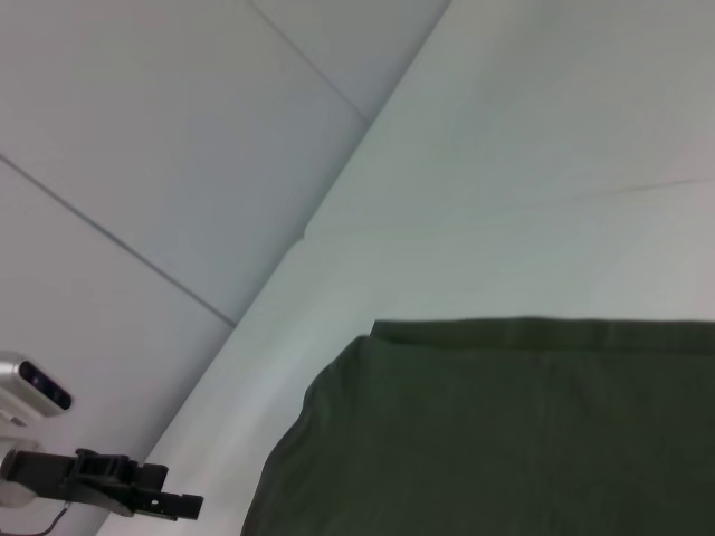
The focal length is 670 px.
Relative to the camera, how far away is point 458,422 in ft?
1.551

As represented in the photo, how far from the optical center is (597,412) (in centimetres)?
39.3

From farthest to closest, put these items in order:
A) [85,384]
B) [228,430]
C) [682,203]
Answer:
1. [85,384]
2. [228,430]
3. [682,203]

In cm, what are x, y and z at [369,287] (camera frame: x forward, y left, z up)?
(70.9, -0.5, -1.9)

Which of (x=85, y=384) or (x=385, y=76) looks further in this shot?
(x=385, y=76)

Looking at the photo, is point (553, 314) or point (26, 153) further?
point (26, 153)

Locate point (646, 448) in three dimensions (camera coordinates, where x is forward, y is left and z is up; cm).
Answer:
(35.7, -14.7, -9.3)

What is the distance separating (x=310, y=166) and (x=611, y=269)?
2.056 ft

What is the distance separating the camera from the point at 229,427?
747mm

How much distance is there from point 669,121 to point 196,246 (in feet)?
2.039

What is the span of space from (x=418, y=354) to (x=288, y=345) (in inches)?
9.78

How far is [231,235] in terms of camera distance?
3.120 feet

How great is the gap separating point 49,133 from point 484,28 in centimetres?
58.1

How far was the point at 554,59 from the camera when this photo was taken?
2.351ft

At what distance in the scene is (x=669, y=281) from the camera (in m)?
0.415

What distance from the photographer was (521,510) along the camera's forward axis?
390mm

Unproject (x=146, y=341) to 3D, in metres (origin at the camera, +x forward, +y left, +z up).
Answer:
(0.892, 0.285, -0.094)

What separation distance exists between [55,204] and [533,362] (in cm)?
63.4

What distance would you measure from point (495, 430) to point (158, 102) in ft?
2.177

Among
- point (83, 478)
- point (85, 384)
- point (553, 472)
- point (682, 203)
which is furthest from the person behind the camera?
point (85, 384)

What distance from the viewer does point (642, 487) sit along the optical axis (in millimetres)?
345

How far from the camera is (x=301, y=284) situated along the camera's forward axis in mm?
853

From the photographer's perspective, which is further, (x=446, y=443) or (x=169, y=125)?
(x=169, y=125)
